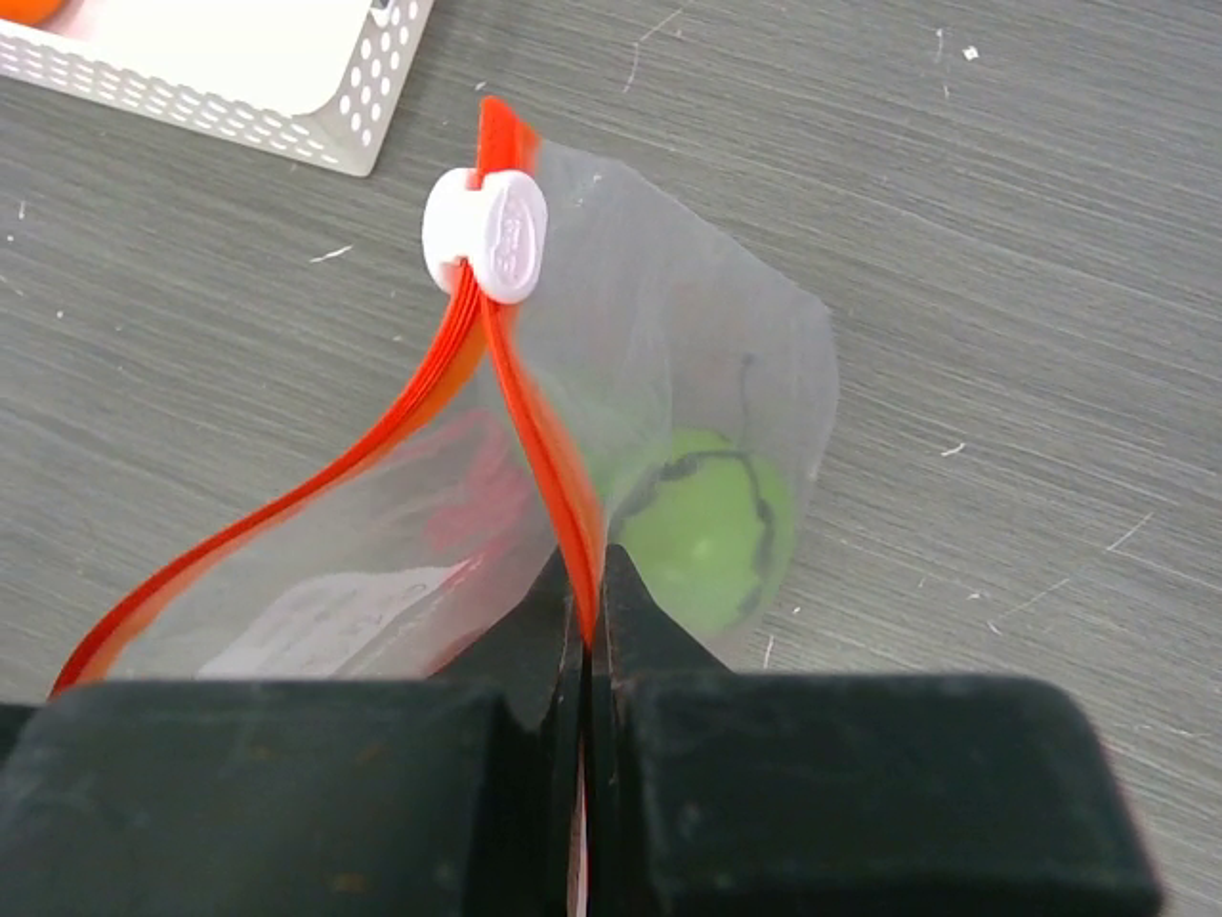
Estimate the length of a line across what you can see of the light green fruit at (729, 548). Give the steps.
Physical size ≈ 8.3 cm
Endpoints: (643, 488), (779, 582)
Apparent size = sqrt((779 - 643)^2 + (582 - 488)^2) = 165 px
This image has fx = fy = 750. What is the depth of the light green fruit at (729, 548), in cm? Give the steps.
Depth = focal length * physical size / apparent size = 750 * 8.3 / 165 = 37.7 cm
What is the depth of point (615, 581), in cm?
11.9
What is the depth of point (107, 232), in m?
0.419
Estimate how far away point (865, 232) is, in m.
0.386
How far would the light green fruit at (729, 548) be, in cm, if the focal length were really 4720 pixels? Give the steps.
Depth = focal length * physical size / apparent size = 4720 * 8.3 / 165 = 237.4 cm
